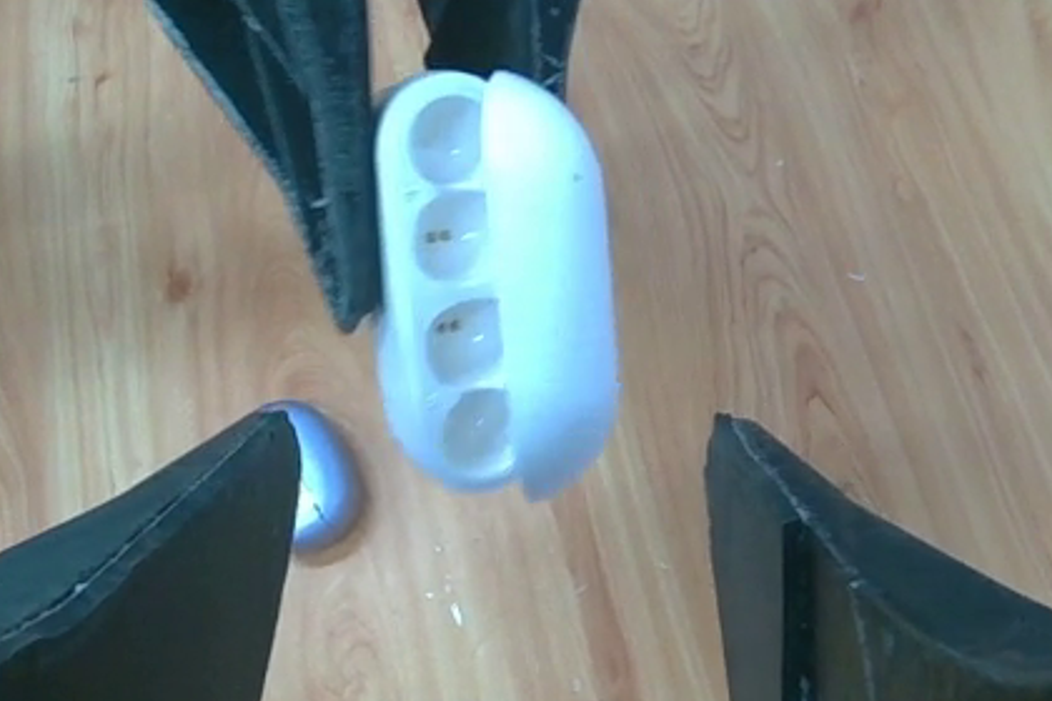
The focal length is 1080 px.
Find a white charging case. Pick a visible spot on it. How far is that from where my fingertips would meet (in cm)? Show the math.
Where the fingertips would meet: pixel (489, 447), depth ≈ 14.9 cm
White charging case: pixel (497, 286), depth ≈ 16.3 cm
Forward = object depth - fingertip depth = 16.3 - 14.9 = 1.4 cm
Right of the fingertips ≈ 0.1 cm
Down from the fingertips ≈ -2.3 cm
Distance = √(forward² + right² + down²) = √(1.4² + 0.1² + (-2.3)²) = 2.7 cm
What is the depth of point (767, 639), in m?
0.100
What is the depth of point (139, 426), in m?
0.469
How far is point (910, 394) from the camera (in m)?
0.442
